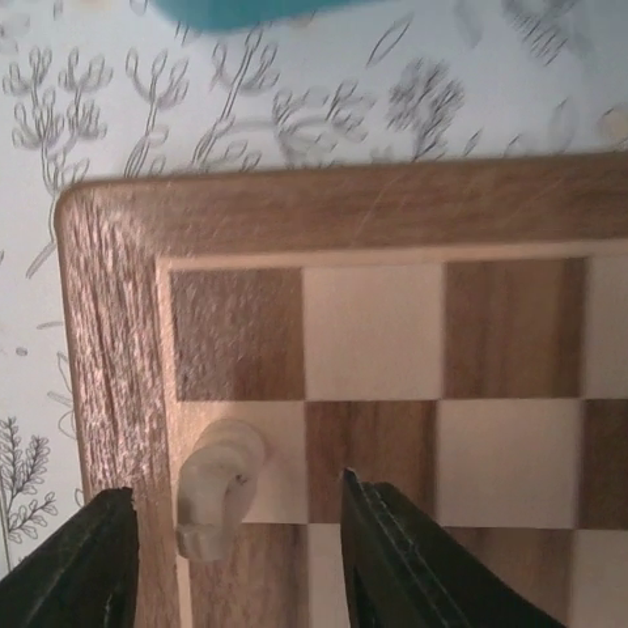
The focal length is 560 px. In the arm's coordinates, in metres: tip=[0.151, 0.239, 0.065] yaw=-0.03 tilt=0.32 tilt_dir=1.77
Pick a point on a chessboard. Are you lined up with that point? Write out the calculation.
Chessboard: pixel (512, 347)
Spot straight below the gripper: (257, 481)
Error right in the image ~ 0.054 m
Error up in the image ~ 0.023 m
Image right, in the arm's axes = (cos(yaw), sin(yaw)) = (cos(-0.03), sin(-0.03)) = (1.000, -0.030)
Image up, in the arm's axes = (-sin(yaw), cos(yaw)) = (0.030, 1.000)
Move = error right * image right + error up * image up = 0.054 * (1.000, -0.030) + 0.023 * (0.030, 1.000) = (0.055, 0.021) m
Goal = tip + move = (0.151, 0.239) + (0.055, 0.021) = (0.206, 0.260) m
Distance to move = sqrt(0.055**2 + 0.021**2) = 0.059 m
Lined up (within 0.02 m)? 0.059 >= 0.02, so no
